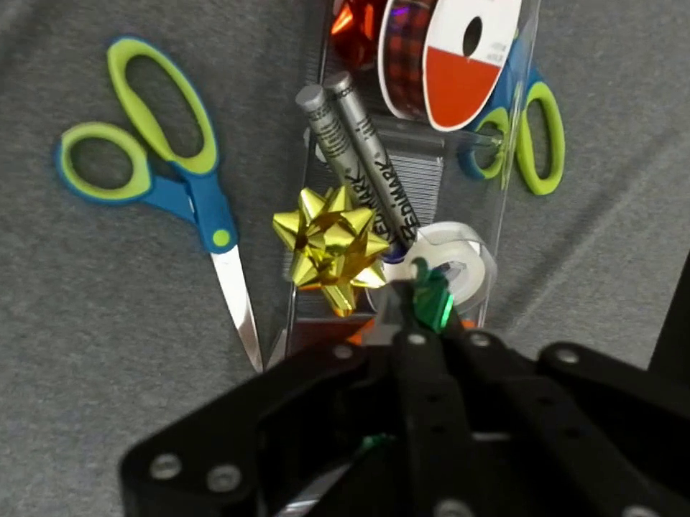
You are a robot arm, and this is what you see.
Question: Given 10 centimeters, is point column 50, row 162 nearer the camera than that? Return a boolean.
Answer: false

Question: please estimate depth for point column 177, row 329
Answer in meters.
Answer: 0.314 meters

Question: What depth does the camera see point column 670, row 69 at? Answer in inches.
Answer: 17.5 inches

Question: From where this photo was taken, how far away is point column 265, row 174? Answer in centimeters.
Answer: 31.9 centimeters

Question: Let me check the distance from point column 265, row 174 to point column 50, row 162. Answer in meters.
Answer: 0.116 meters

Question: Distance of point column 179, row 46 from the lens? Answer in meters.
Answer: 0.285 meters

